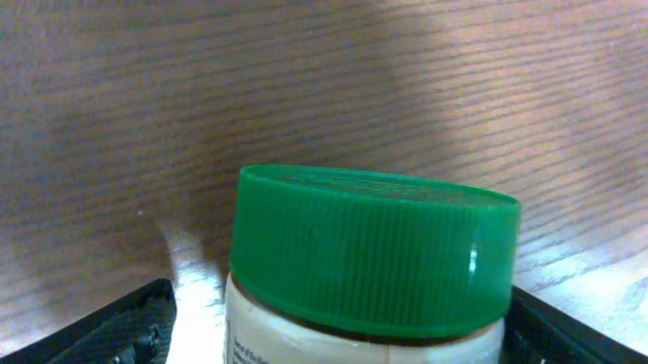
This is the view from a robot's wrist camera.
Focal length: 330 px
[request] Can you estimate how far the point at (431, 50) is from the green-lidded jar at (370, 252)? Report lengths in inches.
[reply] 3.6 in
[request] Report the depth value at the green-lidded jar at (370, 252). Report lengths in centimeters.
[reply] 5.7 cm
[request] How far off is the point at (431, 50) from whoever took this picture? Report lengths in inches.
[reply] 4.6 in
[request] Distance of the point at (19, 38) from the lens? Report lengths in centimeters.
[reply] 8.4 cm
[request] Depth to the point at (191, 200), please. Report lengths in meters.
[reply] 0.102 m
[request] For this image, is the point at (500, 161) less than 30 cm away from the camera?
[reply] Yep
